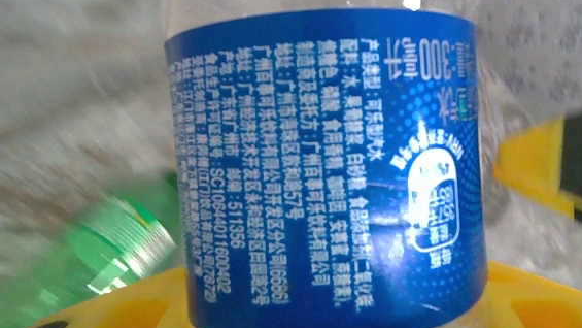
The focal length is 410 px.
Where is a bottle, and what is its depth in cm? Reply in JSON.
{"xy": [321, 1], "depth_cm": 5.8}
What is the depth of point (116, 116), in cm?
34.4
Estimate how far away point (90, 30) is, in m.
0.372
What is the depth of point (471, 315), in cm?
6.6
